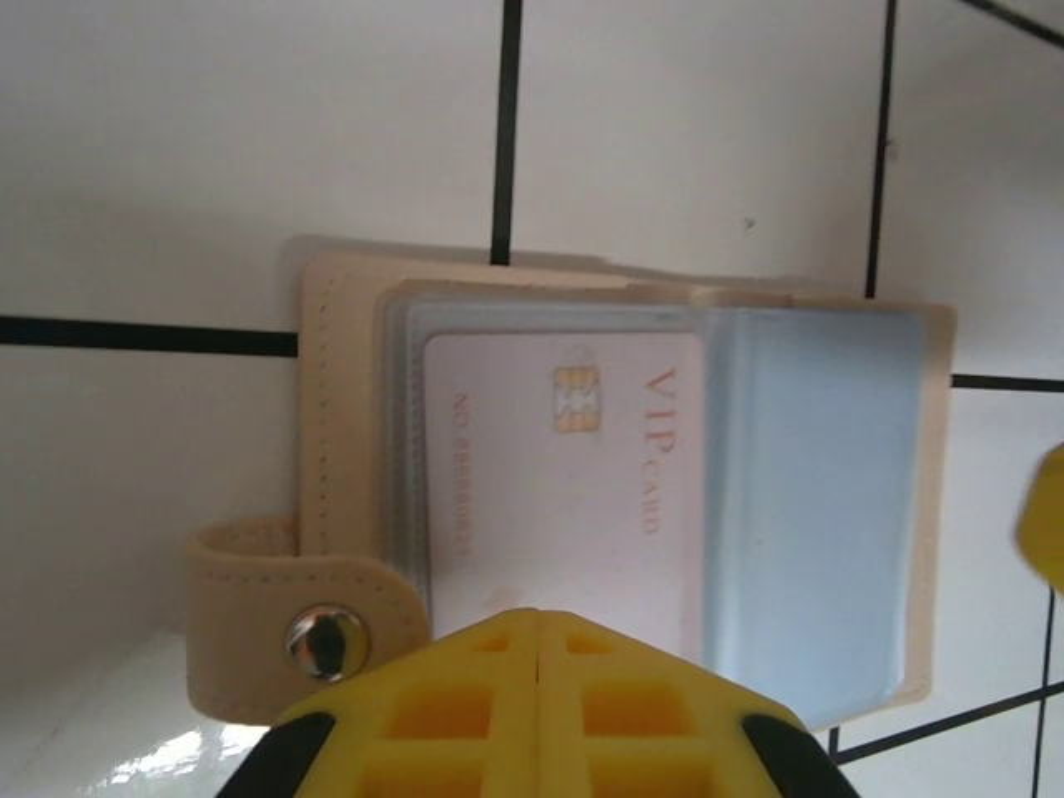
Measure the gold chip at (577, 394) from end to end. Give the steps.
Real span ~ 1.2 cm
Opposite edges: (577, 366), (577, 431)
Span in the image = 431 - 366 = 65 px
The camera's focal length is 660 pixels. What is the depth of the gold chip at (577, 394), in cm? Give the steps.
Distance from the camera = focal length * real span / span in the image = 660 * 1.2 / 65 = 12.2 cm
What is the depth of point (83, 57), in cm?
8.9
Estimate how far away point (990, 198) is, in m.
0.180
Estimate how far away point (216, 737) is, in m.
0.103
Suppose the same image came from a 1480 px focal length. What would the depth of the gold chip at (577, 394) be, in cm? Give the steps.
Distance from the camera = focal length * real span / span in the image = 1480 * 1.2 / 65 = 27.3 cm
